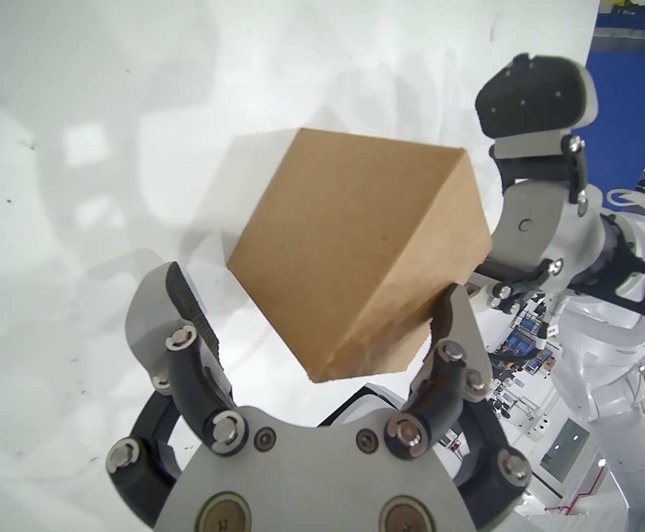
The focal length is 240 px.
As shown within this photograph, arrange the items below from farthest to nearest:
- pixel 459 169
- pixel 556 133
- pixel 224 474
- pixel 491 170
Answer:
pixel 491 170 > pixel 556 133 > pixel 459 169 > pixel 224 474

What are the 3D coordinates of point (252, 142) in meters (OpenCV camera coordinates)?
(-0.028, -0.059, 0.108)

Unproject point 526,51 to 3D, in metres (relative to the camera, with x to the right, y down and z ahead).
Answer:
(0.189, -0.197, 0.189)

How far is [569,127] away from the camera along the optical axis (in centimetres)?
10.8

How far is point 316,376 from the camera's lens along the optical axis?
84 mm

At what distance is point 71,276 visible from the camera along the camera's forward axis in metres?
0.092

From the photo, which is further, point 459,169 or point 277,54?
point 277,54

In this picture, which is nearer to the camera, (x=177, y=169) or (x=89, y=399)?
(x=177, y=169)

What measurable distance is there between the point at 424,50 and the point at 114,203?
0.602ft

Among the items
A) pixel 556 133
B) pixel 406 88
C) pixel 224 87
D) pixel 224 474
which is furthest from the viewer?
pixel 406 88

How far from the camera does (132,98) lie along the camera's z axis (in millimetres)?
79

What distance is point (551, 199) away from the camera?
134mm

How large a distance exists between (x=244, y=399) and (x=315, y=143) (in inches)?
7.83

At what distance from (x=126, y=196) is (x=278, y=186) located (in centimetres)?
6.3

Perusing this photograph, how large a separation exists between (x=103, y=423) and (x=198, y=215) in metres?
0.138

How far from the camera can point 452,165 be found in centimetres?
7.1

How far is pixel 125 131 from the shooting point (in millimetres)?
82

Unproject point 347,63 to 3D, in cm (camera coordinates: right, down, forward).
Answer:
(1.7, -10.3, 11.4)

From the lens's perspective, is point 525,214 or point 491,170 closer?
point 525,214

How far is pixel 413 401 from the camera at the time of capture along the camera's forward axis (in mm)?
68

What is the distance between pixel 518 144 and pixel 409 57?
81mm

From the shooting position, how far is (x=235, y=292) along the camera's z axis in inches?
5.62

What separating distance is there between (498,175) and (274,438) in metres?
0.344
